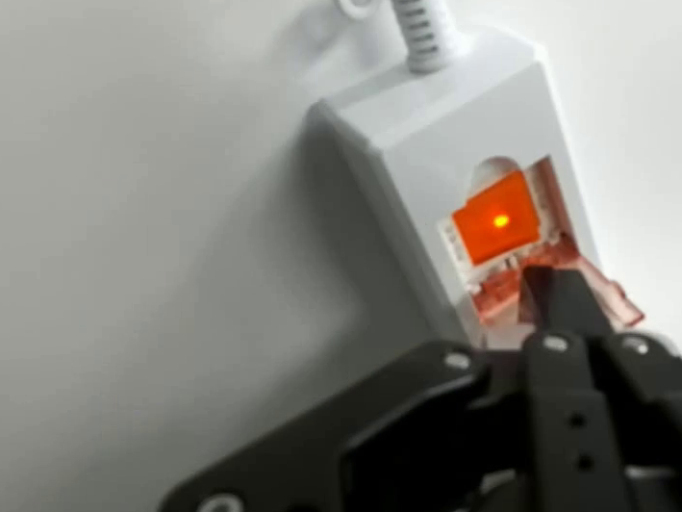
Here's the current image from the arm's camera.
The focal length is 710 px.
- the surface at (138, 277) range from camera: 20 cm
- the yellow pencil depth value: not found
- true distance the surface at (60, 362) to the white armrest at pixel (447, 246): no white armrest in view
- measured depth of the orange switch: 18 cm
